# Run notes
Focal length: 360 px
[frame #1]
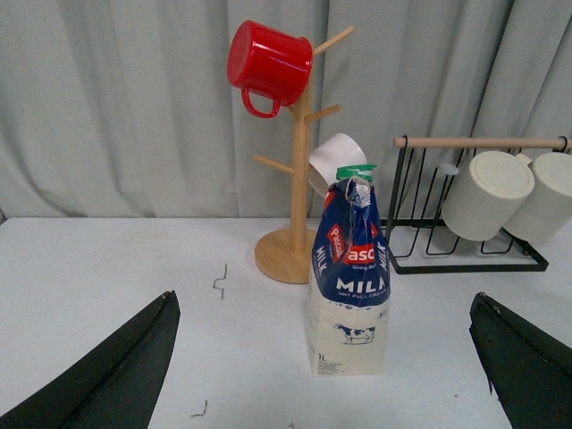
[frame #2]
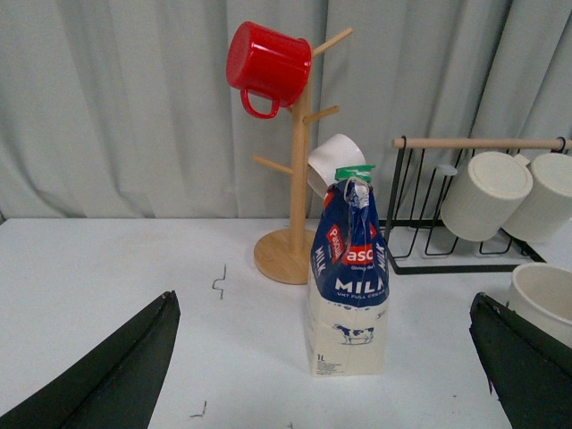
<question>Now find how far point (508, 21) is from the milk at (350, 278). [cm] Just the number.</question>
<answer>41.3</answer>
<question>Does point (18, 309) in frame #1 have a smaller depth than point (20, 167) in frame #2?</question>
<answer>yes</answer>
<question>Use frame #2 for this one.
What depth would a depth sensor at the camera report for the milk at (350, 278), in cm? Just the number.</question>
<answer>29.5</answer>
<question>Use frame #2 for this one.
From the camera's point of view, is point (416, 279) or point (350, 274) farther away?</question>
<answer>point (416, 279)</answer>
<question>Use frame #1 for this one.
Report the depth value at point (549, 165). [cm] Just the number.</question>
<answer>44.0</answer>
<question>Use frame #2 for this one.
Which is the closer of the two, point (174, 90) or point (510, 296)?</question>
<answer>point (510, 296)</answer>
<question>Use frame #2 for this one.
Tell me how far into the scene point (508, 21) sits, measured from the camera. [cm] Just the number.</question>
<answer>45.4</answer>
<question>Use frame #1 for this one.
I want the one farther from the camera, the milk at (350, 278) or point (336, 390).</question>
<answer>point (336, 390)</answer>
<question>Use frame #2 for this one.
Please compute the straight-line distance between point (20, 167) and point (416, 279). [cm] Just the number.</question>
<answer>63.1</answer>
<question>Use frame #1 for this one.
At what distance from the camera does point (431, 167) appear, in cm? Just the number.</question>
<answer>55.6</answer>
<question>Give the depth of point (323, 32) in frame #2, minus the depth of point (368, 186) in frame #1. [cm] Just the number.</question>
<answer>18.1</answer>
